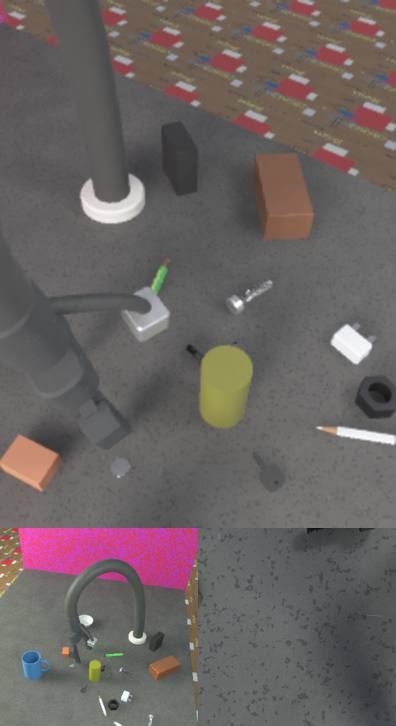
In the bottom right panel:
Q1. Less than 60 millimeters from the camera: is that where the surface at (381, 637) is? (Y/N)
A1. N

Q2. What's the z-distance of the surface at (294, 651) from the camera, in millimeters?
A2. 127 millimeters

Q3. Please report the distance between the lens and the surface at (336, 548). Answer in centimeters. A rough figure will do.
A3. 13 centimeters

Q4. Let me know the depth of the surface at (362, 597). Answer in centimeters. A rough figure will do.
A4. 12 centimeters

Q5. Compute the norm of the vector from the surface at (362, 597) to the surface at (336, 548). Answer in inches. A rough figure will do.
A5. 1 inch

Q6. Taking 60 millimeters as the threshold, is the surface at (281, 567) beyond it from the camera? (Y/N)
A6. Y

